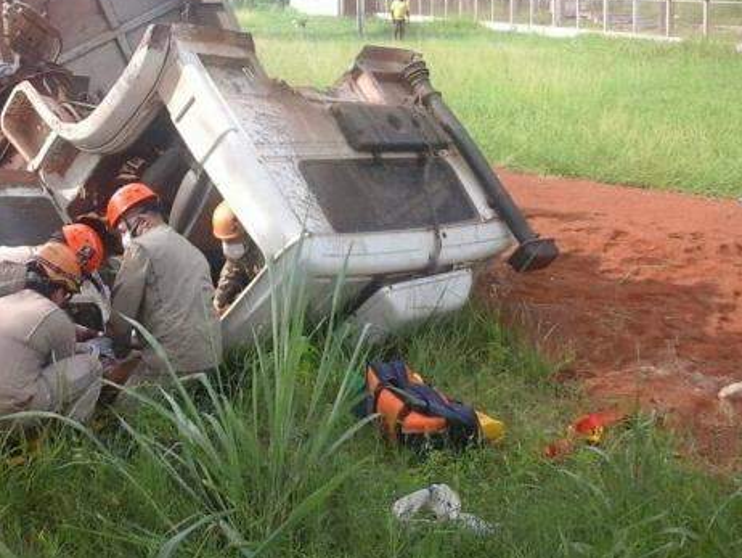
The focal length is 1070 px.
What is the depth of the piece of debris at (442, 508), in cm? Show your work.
Endpoints: (391, 511), (493, 525)
Actual size ≈ 33.1 cm
Size in the image = √((493 - 391)² + (525 - 511)²) = 103 px
Depth = focal length × actual size / size in the image = 1070 × 33.1 / 103 = 343.9 cm
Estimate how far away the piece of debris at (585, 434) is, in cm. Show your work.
Endpoints: (546, 445), (625, 420)
Actual size ≈ 32.3 cm
Size in the image = √((625 - 546)² + (445 - 420)²) = 83 px
Depth = focal length × actual size / size in the image = 1070 × 32.3 / 83 = 416.4 cm
